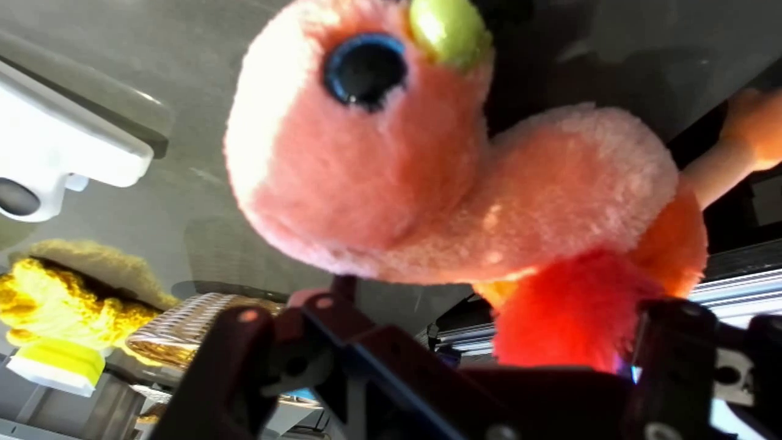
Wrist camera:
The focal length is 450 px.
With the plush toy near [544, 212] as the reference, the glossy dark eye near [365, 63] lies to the left in the picture.
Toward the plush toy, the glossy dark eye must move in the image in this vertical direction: down.
